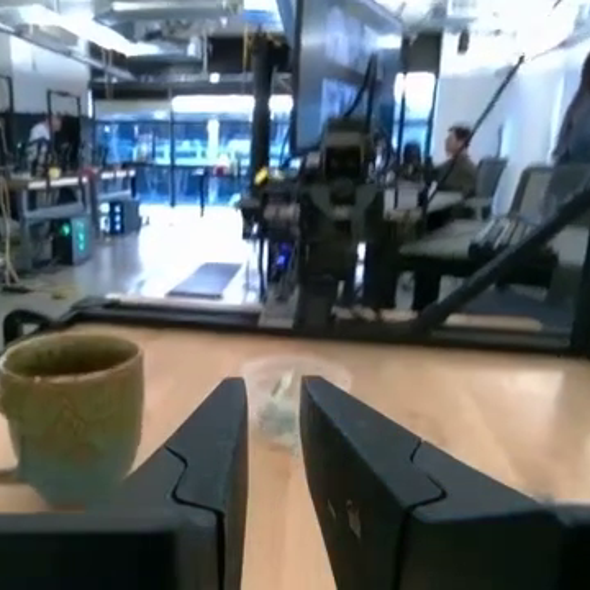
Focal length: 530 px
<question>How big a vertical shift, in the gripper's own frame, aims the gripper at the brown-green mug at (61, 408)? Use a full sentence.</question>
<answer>In tool coordinates, the vertical delta from the gripper's pointing axis to the brown-green mug at (61, 408) is 129 mm down.</answer>
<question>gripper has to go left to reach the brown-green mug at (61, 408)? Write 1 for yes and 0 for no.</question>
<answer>1</answer>
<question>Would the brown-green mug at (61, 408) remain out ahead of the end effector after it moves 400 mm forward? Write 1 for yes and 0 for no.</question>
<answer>0</answer>
